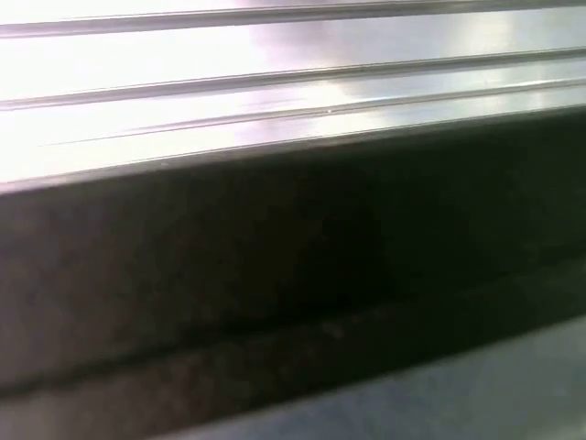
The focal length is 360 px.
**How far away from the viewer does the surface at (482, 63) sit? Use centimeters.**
22.7 centimeters.

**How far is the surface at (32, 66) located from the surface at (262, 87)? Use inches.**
4.5 inches.

